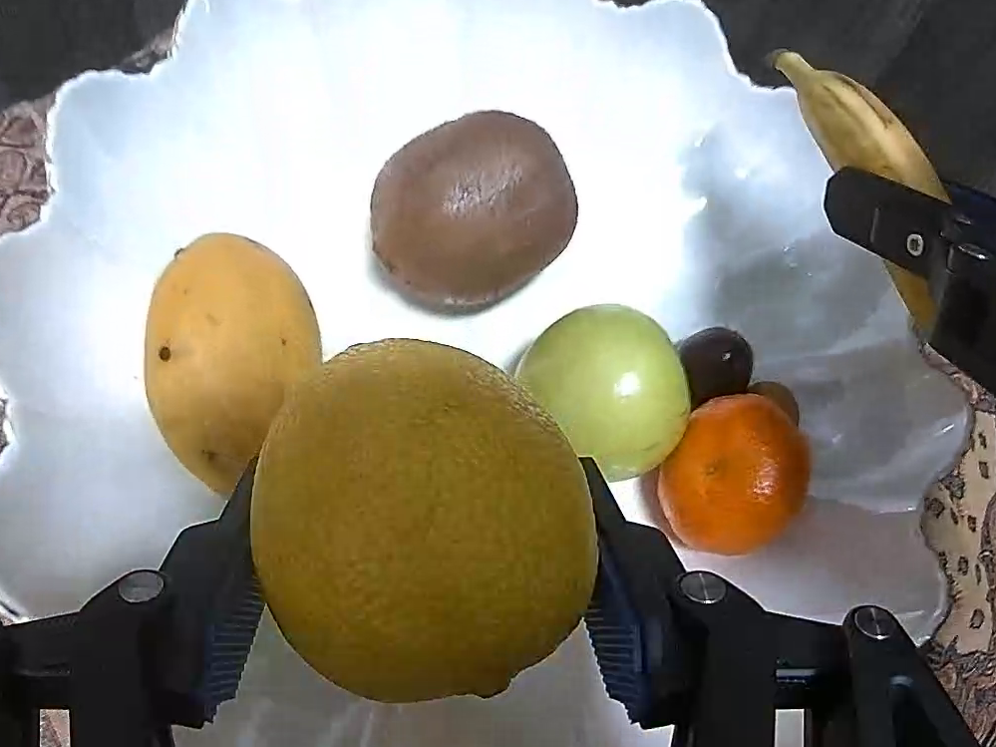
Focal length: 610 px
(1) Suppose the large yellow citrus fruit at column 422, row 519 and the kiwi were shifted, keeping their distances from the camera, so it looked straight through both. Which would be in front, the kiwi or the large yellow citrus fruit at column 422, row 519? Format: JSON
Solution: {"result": "the large yellow citrus fruit"}
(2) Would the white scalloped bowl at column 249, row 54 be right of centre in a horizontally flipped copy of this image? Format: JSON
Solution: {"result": "yes"}
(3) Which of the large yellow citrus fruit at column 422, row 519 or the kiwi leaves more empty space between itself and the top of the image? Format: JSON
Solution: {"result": "the large yellow citrus fruit"}
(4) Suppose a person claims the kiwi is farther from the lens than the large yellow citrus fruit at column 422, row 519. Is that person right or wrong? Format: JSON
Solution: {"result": "right"}
